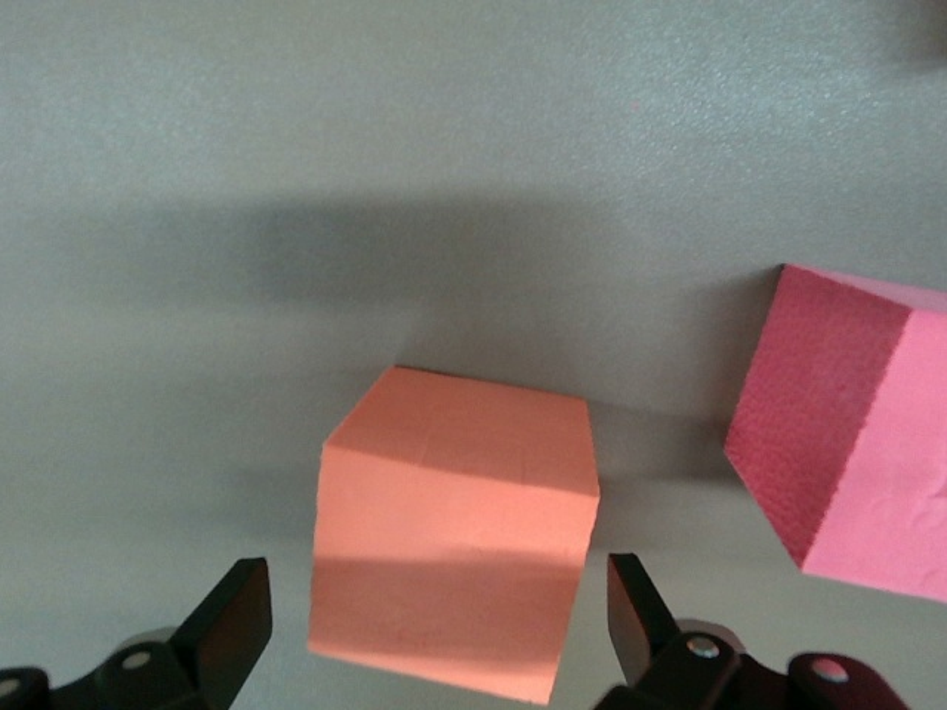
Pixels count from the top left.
**Question:** image from the wrist: is it up or down to get on the orange block
**Answer:** up

